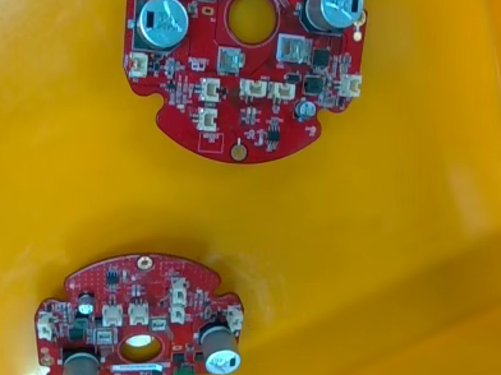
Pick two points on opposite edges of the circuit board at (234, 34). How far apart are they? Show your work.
Actual size ~ 9.1 cm
Edge pixels: (125, 29), (364, 42)
Size in the image = sqrt((364 - 125)**2 + (42 - 29)**2) = 239 px
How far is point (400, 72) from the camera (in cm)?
21.0
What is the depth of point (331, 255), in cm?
23.8
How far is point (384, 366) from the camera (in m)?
0.264
